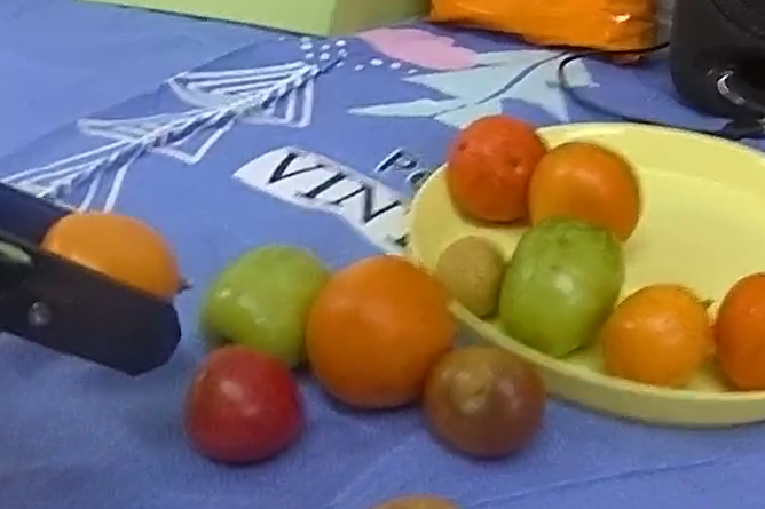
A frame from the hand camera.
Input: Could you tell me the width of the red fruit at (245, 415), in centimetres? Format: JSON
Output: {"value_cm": 3.1}
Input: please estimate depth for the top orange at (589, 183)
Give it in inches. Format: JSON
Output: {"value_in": 11.5}
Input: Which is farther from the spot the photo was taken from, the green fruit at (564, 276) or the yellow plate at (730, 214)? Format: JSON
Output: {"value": "yellow plate"}
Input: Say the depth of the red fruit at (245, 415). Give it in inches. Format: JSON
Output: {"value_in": 8.6}
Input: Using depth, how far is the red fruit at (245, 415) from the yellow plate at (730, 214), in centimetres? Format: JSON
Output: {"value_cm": 23.7}
